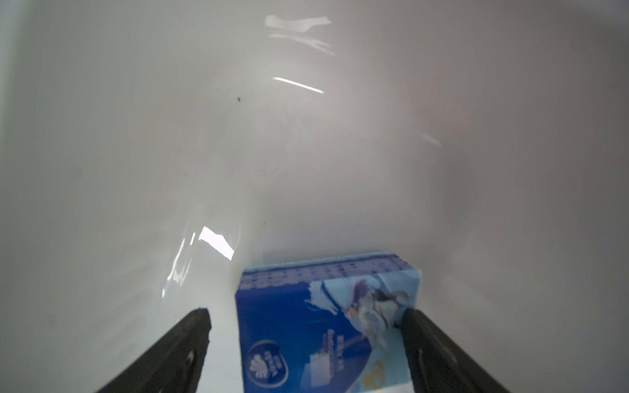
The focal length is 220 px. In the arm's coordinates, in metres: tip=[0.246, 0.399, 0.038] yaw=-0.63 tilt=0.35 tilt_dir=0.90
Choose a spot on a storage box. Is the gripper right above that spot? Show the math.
Storage box: pixel (306, 136)
Going straight down, the gripper lands at: (307, 322)
Offset right in the picture ~ 0.000 m
Offset up in the picture ~ 0.075 m
Picture right, in the arm's axes = (cos(yaw), sin(yaw)) = (cos(-0.63), sin(-0.63)) = (0.808, -0.589)
Picture up, in the arm's axes = (-sin(yaw), cos(yaw)) = (0.589, 0.808)
Move = offset right * picture right + offset up * picture up = 0.000 * (0.808, -0.589) + 0.075 * (0.589, 0.808) = (0.044, 0.061) m
New position = tip + move = (0.246, 0.399) + (0.044, 0.061) = (0.290, 0.460) m
Distance to move = sqrt(0.044**2 + 0.061**2) = 0.075 m
Lined up (within 0.02 m)? 0.075 >= 0.02, so no
